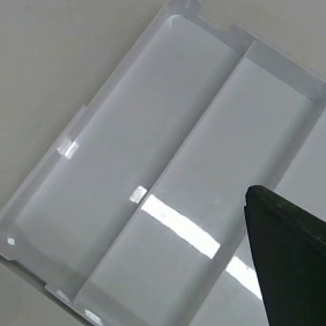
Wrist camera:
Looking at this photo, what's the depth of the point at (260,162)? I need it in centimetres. 39.9 centimetres.
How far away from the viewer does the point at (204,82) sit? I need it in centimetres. 40.6 centimetres.
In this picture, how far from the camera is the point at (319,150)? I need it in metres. 0.406 metres.
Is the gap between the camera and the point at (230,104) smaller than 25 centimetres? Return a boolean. False
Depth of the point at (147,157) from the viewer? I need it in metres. 0.389 metres.
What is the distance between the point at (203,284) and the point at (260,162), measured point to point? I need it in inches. 4.5 inches.
